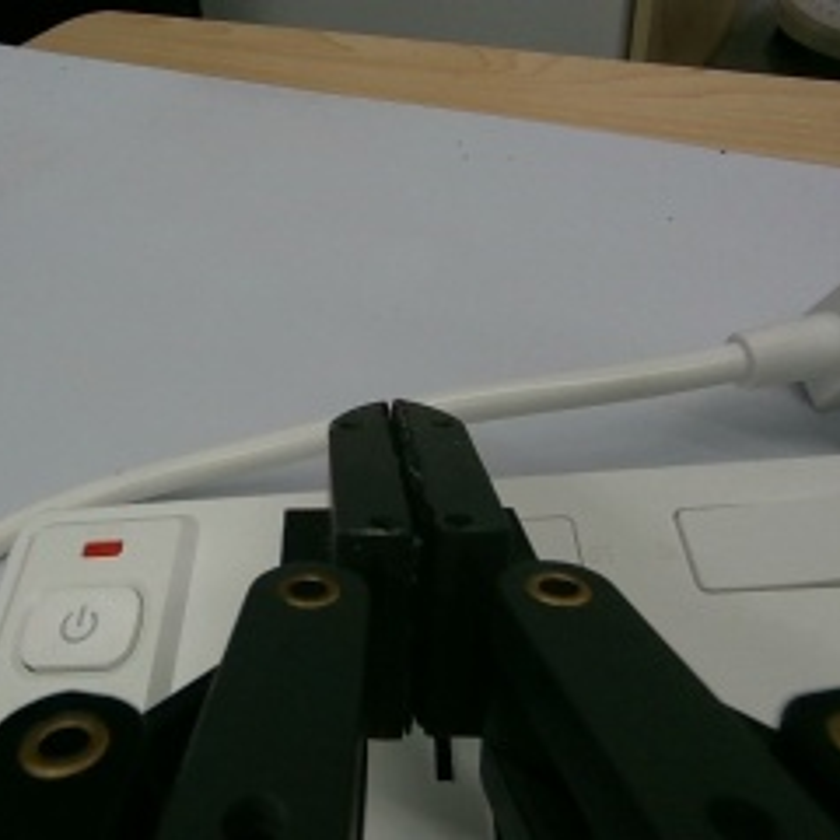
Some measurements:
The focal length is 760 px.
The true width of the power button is 1.3 cm.
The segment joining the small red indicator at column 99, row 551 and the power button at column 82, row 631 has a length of 1.4 cm.
